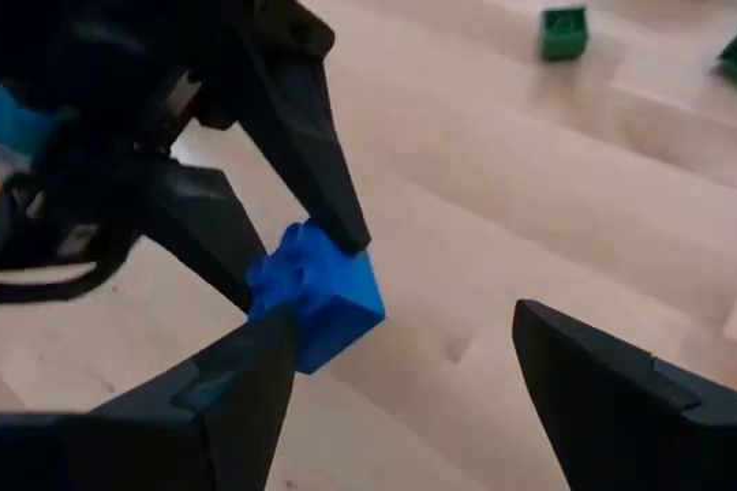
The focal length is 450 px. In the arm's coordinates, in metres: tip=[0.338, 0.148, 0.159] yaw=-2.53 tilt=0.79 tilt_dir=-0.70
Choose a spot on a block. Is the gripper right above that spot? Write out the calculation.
Block: pixel (322, 292)
Where the gripper would land: (463, 385)
Gap right in the picture ≈ -0.021 m
Gap up in the picture ≈ 0.006 m
Picture right, in the arm's axes = (cos(yaw), sin(yaw)) = (cos(-2.53), sin(-2.53)) = (-0.819, -0.574)
Picture up, in the arm's axes = (-sin(yaw), cos(yaw)) = (0.574, -0.819)
Move = gap right * picture right + gap up * picture up = -0.021 * (-0.819, -0.574) + 0.006 * (0.574, -0.819) = (0.021, 0.007) m
Target = tip + move = (0.338, 0.148) + (0.021, 0.007) = (0.359, 0.155) m
Distance to move = sqrt(0.021^2 + 0.007^2) = 0.022 m
Lined up (within 0.02 m)? 0.022 >= 0.02, so no
